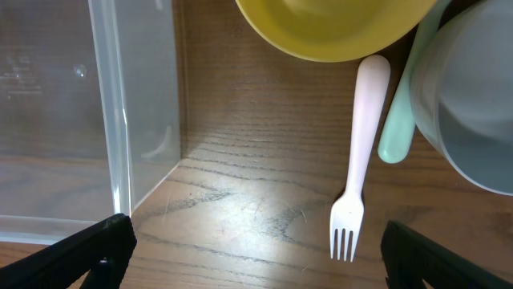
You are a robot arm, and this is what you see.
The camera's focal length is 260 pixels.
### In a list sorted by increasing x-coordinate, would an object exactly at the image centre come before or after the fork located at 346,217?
before

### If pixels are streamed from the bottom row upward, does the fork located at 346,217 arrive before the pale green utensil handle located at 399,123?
yes

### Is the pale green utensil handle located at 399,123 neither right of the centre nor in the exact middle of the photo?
no

